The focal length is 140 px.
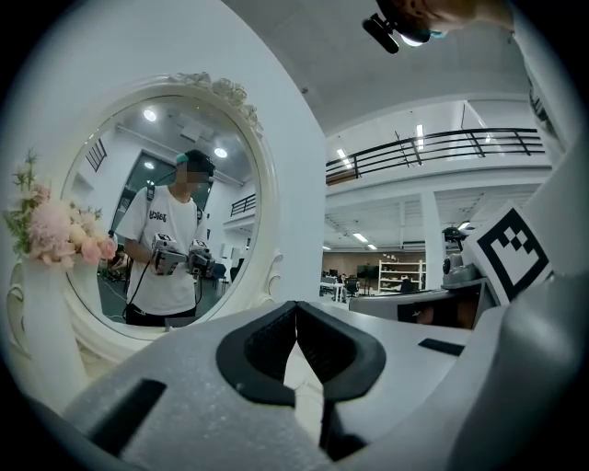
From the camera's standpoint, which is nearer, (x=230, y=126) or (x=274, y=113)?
(x=230, y=126)

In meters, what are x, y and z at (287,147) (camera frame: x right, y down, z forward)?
(-0.029, -0.349, 0.506)

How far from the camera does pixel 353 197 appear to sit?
8.110 feet

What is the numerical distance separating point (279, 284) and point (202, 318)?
0.223 m

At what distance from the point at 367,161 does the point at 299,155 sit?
116.55 inches

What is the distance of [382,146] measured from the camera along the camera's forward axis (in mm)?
2450

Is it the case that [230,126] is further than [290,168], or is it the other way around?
[290,168]

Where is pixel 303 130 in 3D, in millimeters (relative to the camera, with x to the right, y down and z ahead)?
(44, -545, 628)

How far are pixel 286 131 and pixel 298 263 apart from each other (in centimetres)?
55.4

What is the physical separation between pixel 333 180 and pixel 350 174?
0.436 metres

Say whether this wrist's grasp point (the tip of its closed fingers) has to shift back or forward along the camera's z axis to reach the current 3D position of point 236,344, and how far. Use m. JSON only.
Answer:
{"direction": "back", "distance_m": 0.060}

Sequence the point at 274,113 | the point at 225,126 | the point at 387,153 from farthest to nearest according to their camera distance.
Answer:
the point at 387,153, the point at 274,113, the point at 225,126

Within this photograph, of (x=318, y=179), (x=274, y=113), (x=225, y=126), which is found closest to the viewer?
(x=225, y=126)

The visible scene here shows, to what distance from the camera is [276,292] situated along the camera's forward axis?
0.388 meters

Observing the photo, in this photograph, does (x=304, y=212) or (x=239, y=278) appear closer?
(x=239, y=278)

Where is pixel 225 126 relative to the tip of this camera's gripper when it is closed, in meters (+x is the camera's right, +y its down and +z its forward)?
(-0.204, -0.361, 0.203)

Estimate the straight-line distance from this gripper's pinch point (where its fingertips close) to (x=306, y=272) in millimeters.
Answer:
469

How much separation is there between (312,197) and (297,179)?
0.128 meters

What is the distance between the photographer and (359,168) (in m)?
2.780

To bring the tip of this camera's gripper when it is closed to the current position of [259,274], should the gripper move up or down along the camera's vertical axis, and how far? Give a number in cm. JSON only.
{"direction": "down", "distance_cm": 5.0}

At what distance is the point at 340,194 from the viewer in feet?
8.759

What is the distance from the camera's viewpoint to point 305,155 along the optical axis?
0.617 m

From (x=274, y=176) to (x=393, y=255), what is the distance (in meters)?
6.111

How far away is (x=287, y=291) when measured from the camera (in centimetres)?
46.4

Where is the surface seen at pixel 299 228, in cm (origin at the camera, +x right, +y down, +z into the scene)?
(1.9, -2.1, 54.5)

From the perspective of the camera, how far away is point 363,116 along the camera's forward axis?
9.026ft

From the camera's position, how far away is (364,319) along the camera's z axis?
0.071m
